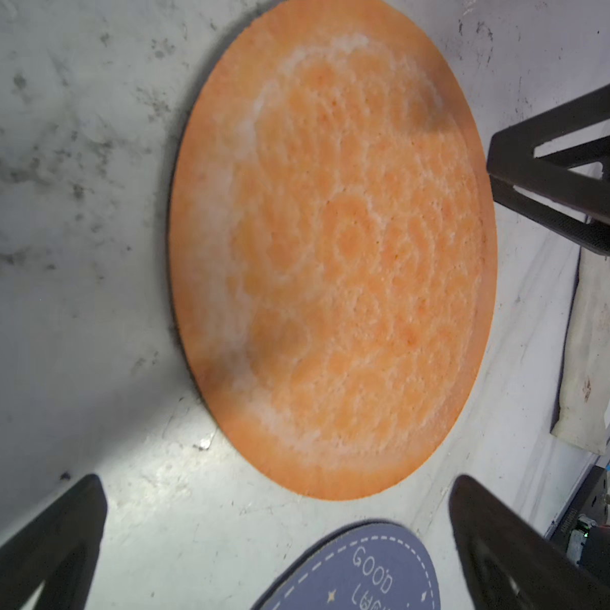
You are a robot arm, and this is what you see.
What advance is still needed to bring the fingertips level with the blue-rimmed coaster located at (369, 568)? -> About 3.8 cm.
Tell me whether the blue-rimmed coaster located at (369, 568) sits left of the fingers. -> No.
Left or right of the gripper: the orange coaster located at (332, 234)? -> Right.
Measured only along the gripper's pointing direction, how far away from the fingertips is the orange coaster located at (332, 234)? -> About 7.9 cm.
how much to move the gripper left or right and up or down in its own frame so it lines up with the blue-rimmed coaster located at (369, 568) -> 4.5 cm to the right; 11.0 cm down.
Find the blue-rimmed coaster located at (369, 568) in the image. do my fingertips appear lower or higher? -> Higher.
